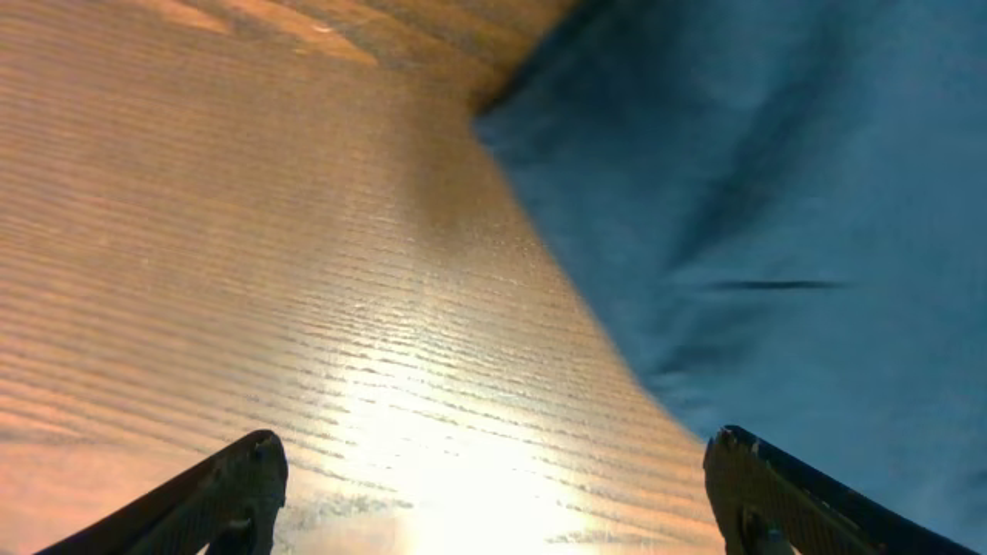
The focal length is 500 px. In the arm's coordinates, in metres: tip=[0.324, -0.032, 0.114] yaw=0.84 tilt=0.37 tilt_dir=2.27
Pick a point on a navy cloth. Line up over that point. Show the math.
Navy cloth: at (734, 141)
Where the gripper would land: (480, 329)
Offset right in the picture: about 0.108 m
Offset up in the picture: about 0.082 m
Picture right, in the arm's axes = (cos(yaw), sin(yaw)) = (cos(0.84), sin(0.84)) = (0.667, 0.745)
Picture up, in the arm's axes = (-sin(yaw), cos(yaw)) = (-0.745, 0.667)
Move = offset right * picture right + offset up * picture up = 0.108 * (0.667, 0.745) + 0.082 * (-0.745, 0.667) = (0.011, 0.135) m
Goal = tip + move = (0.324, -0.032) + (0.011, 0.135) = (0.335, 0.103) m
Distance to move = sqrt(0.011^2 + 0.135^2) = 0.135 m
Lined up before the move (within 0.02 m)? 0.135 >= 0.02, so no
